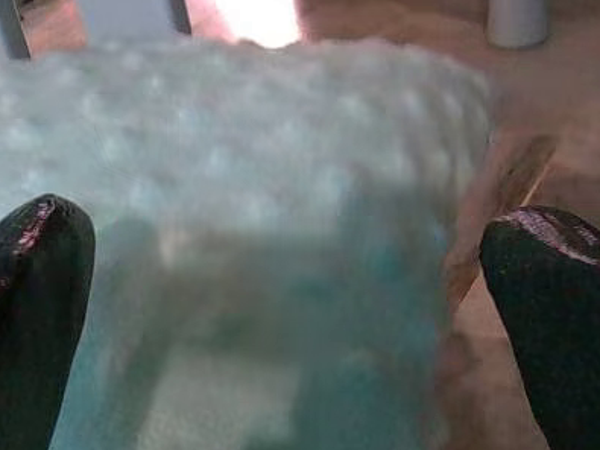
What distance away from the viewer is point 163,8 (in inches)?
9.74

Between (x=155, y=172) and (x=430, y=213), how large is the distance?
0.237 feet

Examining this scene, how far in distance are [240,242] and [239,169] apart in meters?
0.026

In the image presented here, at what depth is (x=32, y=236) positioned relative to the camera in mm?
82

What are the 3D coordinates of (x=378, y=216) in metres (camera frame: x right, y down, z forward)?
(0.018, -0.002, 0.150)

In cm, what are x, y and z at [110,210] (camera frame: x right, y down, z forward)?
(-4.5, -0.3, 14.2)

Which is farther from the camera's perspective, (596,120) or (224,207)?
(596,120)

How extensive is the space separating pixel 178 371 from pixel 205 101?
9.5cm

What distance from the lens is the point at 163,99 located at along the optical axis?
185mm

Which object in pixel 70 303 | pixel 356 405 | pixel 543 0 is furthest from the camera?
pixel 543 0

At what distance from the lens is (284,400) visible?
112 millimetres

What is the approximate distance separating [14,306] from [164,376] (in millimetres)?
46

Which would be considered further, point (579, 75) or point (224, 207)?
point (579, 75)

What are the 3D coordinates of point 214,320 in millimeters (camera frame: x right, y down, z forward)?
(-17, 18, 120)

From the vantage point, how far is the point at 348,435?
0.111 m

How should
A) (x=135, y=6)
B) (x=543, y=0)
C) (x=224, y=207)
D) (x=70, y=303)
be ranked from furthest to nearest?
1. (x=543, y=0)
2. (x=135, y=6)
3. (x=224, y=207)
4. (x=70, y=303)

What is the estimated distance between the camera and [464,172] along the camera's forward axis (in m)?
0.194

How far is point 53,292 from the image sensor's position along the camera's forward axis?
0.083m

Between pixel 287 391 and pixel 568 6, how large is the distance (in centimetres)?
108.7

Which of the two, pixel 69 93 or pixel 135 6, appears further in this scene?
pixel 135 6

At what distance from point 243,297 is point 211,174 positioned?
0.135 ft

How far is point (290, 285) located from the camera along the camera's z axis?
0.424ft

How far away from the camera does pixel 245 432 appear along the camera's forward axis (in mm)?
106
